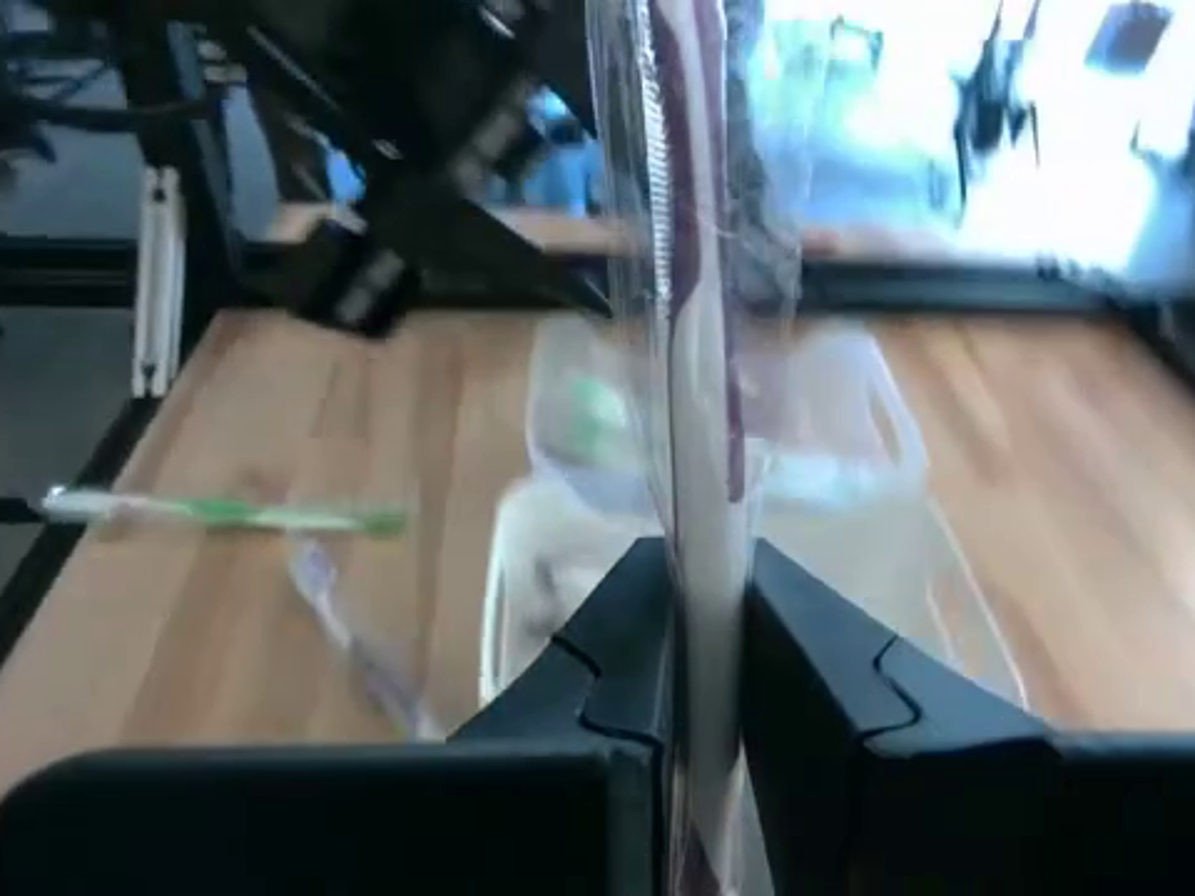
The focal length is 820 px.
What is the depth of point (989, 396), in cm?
58.4
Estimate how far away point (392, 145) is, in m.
0.263
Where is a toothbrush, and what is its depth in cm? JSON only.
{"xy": [73, 506], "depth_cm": 42.5}
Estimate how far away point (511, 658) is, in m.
0.339
